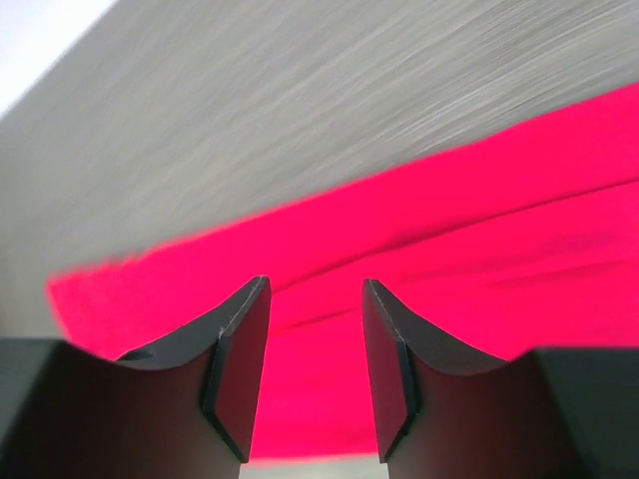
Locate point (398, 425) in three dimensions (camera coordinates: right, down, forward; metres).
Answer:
(0.016, 0.038, 0.080)

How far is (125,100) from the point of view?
0.402 meters

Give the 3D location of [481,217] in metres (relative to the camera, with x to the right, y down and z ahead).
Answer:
(0.104, -0.014, 0.252)

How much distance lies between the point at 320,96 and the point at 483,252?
167 mm

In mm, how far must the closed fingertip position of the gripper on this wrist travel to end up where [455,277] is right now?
144

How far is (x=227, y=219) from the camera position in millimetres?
346

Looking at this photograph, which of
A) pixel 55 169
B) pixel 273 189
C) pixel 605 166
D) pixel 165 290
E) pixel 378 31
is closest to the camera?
pixel 605 166

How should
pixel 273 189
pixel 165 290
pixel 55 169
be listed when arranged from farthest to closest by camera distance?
1. pixel 55 169
2. pixel 165 290
3. pixel 273 189

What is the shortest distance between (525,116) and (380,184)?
0.100m

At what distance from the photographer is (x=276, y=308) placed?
1.041 feet

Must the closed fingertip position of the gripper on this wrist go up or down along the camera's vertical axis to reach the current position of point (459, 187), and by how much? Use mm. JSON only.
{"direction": "up", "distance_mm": 52}

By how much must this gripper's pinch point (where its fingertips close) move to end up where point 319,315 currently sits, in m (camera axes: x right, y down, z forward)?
(0.001, 0.041, 0.153)

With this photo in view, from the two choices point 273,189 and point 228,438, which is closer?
point 228,438

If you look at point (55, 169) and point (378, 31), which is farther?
point (55, 169)

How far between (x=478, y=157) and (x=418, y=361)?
0.696ft

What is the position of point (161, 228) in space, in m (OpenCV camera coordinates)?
(-0.157, -0.011, 0.383)

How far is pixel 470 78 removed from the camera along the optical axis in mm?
254

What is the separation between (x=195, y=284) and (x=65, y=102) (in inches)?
11.27

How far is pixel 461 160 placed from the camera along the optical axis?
256mm

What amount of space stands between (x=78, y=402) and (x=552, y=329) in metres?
0.261

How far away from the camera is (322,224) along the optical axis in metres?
0.300

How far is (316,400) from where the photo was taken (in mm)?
308

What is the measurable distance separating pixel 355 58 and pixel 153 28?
0.739 feet

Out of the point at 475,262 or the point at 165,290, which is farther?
the point at 165,290

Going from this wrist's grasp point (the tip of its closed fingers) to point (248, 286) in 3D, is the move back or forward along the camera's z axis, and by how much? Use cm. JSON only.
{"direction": "back", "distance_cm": 2.0}

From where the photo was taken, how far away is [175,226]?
37.5 cm

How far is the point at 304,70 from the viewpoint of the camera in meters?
0.308
